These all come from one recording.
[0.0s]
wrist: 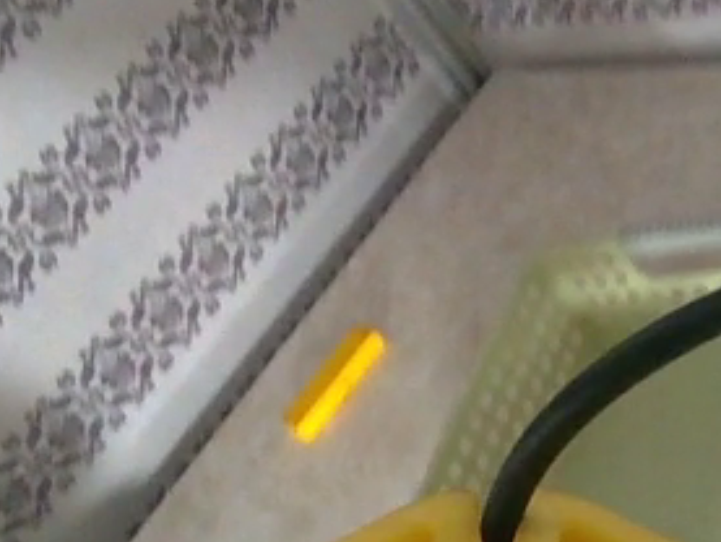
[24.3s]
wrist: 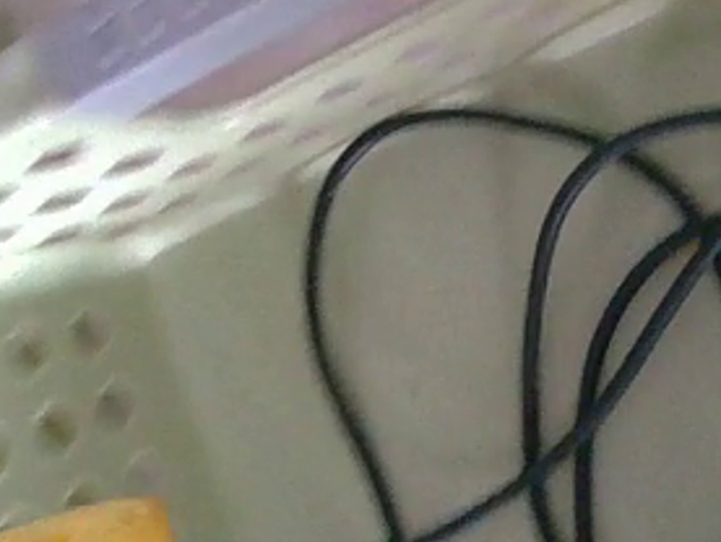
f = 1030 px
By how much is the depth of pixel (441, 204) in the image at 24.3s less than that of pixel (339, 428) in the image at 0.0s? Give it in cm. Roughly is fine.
56
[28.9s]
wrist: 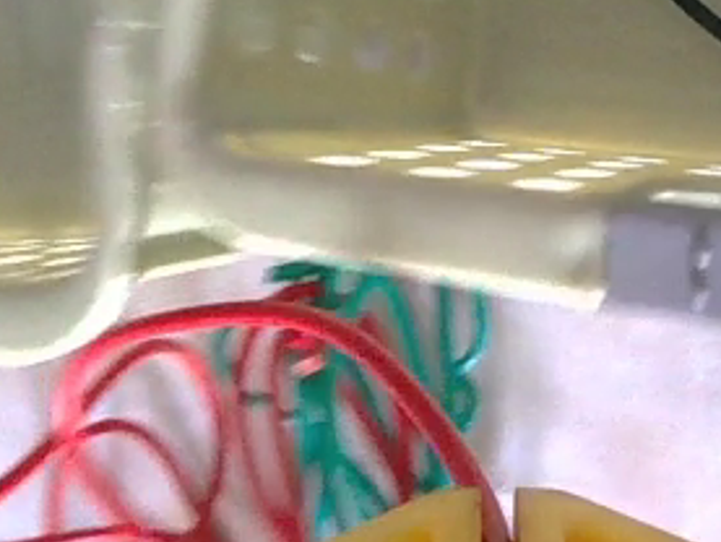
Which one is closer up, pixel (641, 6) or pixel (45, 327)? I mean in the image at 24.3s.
pixel (641, 6)
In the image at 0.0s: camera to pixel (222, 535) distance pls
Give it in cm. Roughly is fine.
76
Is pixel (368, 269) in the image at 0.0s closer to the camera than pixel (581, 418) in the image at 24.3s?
No.
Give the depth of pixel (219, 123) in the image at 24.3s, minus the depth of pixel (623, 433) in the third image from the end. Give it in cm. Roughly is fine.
-42
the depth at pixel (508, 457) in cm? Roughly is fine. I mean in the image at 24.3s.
19
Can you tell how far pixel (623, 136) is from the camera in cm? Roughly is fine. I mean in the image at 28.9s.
19
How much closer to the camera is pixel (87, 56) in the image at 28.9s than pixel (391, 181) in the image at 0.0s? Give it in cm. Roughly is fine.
73
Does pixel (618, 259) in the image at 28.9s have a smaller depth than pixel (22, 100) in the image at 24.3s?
Yes.
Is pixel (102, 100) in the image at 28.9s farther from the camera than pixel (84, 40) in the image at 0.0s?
No.
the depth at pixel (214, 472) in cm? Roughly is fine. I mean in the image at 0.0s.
82
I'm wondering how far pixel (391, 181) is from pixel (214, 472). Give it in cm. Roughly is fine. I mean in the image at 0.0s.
32
